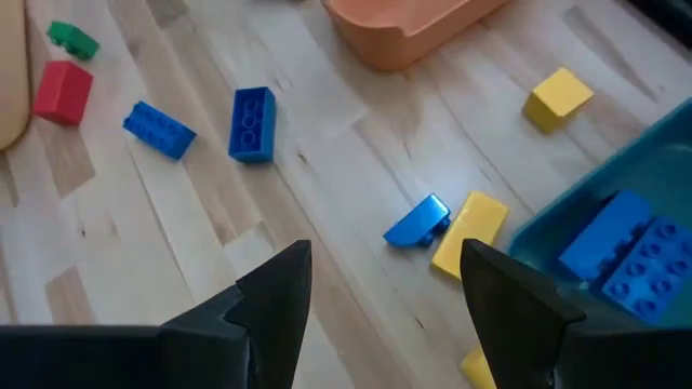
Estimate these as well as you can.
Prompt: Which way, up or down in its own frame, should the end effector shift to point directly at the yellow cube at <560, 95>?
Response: up

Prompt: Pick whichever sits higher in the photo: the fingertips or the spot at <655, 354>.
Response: the fingertips

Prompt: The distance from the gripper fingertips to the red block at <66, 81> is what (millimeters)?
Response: roughly 424 millimetres

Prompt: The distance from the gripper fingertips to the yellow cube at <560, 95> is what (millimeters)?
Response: roughly 222 millimetres

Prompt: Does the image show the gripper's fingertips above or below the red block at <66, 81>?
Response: below

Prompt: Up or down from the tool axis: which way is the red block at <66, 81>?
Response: up

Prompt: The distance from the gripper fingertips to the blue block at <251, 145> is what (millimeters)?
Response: roughly 228 millimetres

